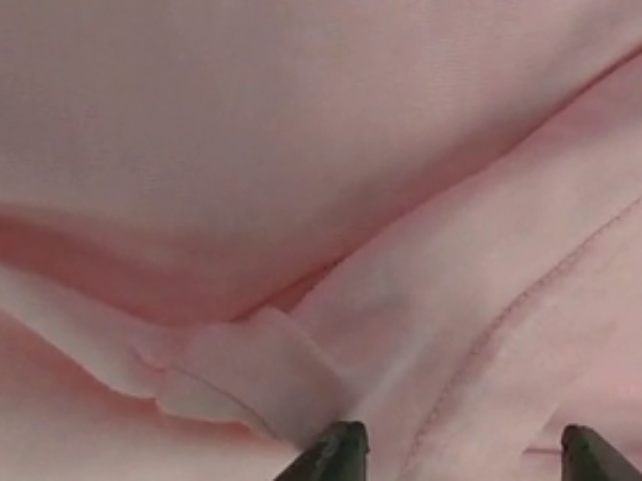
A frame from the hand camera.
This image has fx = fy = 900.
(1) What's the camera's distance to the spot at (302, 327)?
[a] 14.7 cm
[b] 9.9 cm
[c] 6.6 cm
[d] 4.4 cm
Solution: [a] 14.7 cm
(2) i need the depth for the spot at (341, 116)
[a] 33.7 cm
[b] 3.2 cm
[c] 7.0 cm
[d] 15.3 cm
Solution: [d] 15.3 cm
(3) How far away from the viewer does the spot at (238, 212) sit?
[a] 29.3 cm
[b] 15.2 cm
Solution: [b] 15.2 cm
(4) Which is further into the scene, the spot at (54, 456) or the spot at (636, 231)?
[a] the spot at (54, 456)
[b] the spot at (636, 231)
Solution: [b] the spot at (636, 231)
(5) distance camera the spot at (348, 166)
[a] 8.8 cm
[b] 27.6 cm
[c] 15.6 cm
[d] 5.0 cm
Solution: [c] 15.6 cm
